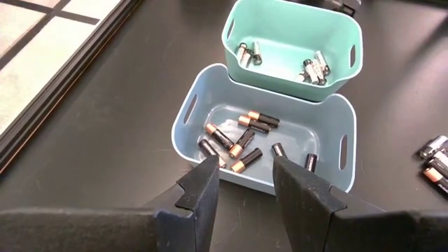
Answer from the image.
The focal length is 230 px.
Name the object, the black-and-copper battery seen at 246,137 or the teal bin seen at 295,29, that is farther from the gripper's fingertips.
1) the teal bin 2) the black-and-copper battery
1)
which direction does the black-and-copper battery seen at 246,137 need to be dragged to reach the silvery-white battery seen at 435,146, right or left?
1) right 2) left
1)
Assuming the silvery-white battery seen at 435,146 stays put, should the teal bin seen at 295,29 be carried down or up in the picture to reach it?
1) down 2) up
1)
